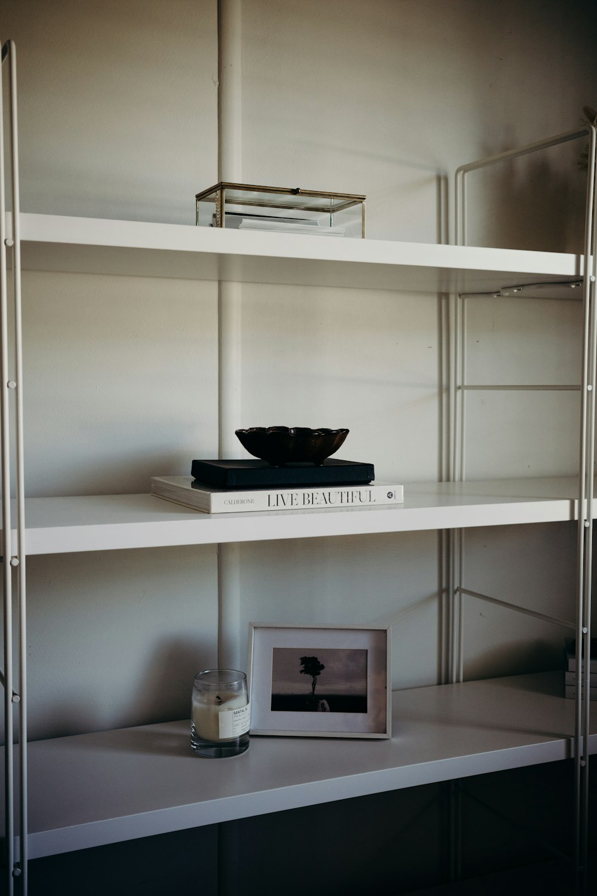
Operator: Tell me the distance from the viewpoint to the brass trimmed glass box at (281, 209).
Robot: 1.62 metres
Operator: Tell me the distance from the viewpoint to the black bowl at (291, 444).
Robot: 1.62 metres
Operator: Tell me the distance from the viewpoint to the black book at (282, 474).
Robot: 1.61 metres
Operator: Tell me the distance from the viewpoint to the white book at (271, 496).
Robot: 1.58 metres
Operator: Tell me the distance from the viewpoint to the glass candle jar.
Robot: 1.65 metres
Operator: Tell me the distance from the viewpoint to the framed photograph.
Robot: 1.76 metres
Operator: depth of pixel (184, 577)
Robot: 1.81 metres
